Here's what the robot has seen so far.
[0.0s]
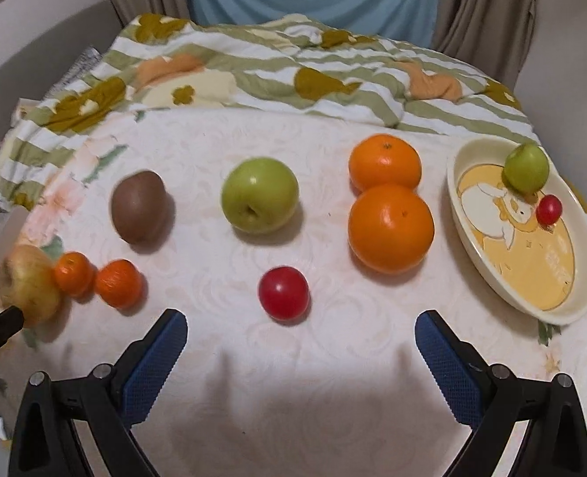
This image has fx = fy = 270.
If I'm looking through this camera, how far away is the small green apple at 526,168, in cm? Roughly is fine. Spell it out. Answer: Eighteen centimetres
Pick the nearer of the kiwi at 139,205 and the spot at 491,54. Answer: The kiwi at 139,205
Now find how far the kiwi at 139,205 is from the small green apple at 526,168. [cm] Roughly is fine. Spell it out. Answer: Thirty-four centimetres
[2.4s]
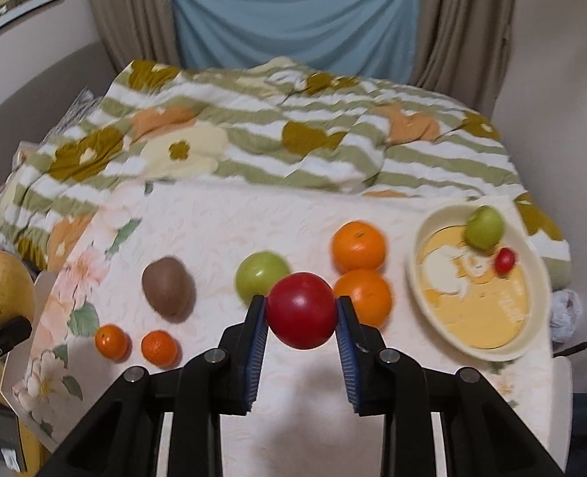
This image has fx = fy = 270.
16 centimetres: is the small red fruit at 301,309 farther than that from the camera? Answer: No
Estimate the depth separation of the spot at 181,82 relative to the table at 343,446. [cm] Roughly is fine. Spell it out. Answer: Sixty-three centimetres
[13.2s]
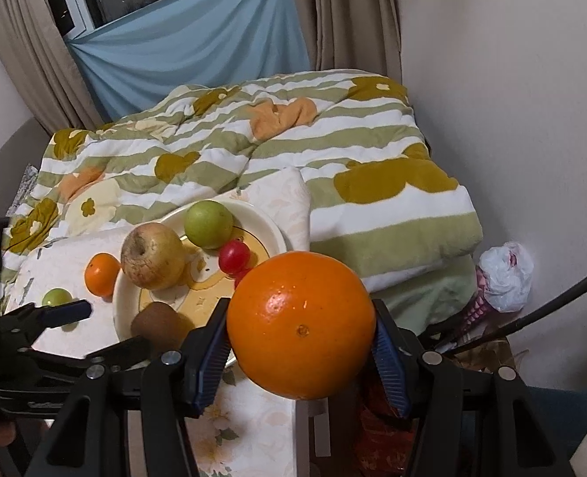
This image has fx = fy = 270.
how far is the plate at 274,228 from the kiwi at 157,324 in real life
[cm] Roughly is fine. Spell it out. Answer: Fourteen centimetres
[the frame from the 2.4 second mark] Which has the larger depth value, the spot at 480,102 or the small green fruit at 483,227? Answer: The spot at 480,102
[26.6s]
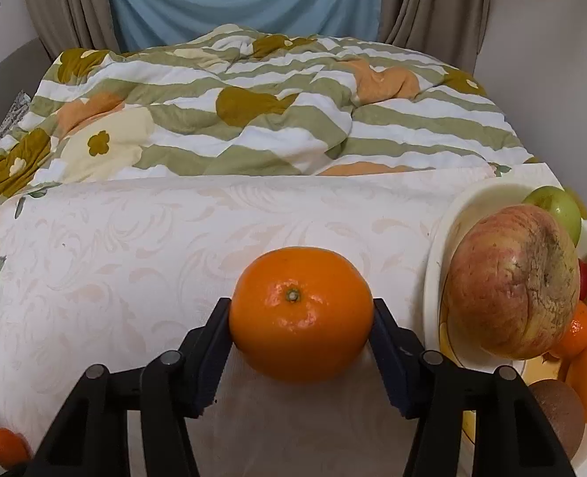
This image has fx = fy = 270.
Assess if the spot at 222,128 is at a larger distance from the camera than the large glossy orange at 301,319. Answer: Yes
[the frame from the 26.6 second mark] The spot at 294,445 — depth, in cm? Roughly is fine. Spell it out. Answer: Ten centimetres
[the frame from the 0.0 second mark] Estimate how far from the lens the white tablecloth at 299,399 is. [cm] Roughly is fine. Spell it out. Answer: Fourteen centimetres
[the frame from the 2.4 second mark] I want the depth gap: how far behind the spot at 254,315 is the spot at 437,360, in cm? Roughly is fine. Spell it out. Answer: Twelve centimetres
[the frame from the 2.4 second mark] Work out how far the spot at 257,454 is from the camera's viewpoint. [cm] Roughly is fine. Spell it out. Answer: Eighteen centimetres
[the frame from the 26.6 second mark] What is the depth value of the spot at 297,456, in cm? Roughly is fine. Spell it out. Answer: Nine centimetres
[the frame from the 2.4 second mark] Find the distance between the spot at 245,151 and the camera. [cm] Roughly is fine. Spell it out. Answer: Seventy-two centimetres
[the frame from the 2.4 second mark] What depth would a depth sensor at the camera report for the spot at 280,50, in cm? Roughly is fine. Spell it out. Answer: One hundred twenty-one centimetres
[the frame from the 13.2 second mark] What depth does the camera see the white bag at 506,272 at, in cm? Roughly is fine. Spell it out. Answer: Forty-five centimetres
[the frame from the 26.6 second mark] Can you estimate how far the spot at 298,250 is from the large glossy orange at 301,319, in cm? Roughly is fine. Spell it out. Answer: Three centimetres
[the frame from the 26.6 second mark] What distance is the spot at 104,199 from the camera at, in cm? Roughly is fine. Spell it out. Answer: Eighteen centimetres
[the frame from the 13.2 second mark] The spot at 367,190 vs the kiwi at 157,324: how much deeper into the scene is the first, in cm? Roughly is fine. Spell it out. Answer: Twenty-four centimetres
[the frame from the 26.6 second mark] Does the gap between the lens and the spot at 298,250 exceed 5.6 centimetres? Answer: Yes
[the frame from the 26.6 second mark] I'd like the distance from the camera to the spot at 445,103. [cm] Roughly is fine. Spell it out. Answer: Fifty-six centimetres
